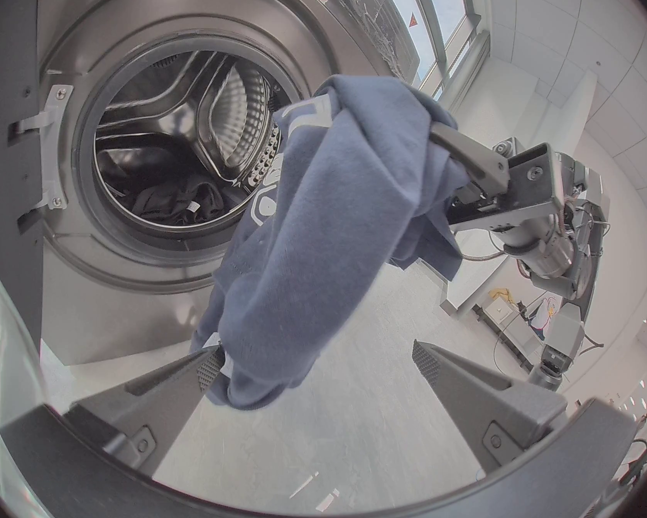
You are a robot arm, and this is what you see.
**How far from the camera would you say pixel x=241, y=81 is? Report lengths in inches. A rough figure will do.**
14 in

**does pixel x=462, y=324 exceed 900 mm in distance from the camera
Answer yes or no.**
Yes

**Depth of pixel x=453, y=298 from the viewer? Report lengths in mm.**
1799 mm

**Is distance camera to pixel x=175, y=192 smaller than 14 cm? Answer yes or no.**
No

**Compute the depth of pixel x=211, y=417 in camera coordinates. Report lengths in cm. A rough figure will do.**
35 cm

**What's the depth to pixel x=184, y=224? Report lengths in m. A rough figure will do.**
0.34 m

